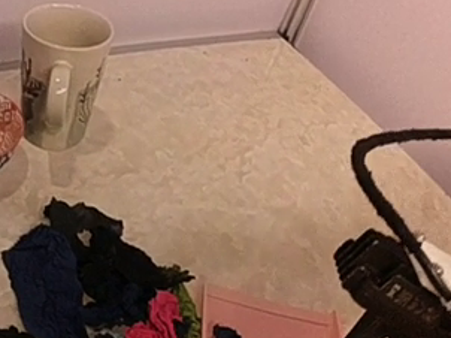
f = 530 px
- Swinging the camera to the right, is the beige mug lost from view earlier or later than the middle of the current shot?
- earlier
- If the beige mug were dragged vertically to the bottom of the photo, would the bottom-right quarter contain it?
- no
